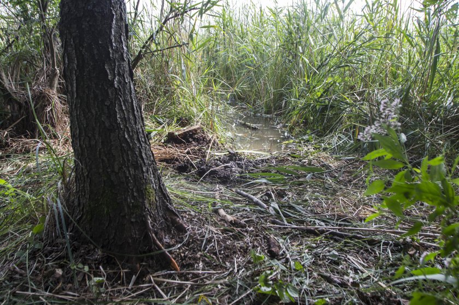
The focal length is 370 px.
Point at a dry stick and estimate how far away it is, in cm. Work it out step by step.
Location: (364, 228)
Opposite edges: (274, 225), (438, 235)
Size in the image = sqrt((438 - 274)**2 + (235 - 225)**2) = 164 px
True size ~ 71.8 cm
Distance = focal length * true size / size in the image = 370 * 71.8 / 164 = 162.0 cm
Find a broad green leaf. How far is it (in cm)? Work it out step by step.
Location: (429, 193)
Opposite edges: (416, 185), (445, 202)
Size in the image = sqrt((445 - 416)**2 + (202 - 185)**2) = 34 px
True size ~ 9.6 cm
Distance = focal length * true size / size in the image = 370 * 9.6 / 34 = 104.5 cm
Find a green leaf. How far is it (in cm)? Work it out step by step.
Location: (435, 61)
Opposite edges: (430, 89), (439, 35)
Size in the image = sqrt((439 - 430)**2 + (89 - 35)**2) = 55 px
True size ~ 30.3 cm
Distance = focal length * true size / size in the image = 370 * 30.3 / 55 = 203.8 cm
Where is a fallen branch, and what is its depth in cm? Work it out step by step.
Location: (342, 234)
Opposite edges: (270, 221), (437, 247)
Size in the image = sqrt((437 - 270)**2 + (247 - 221)**2) = 169 px
True size ~ 78.1 cm
Distance = focal length * true size / size in the image = 370 * 78.1 / 169 = 171.0 cm
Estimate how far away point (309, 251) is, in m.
1.570
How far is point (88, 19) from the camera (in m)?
1.316
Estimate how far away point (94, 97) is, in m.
1.359
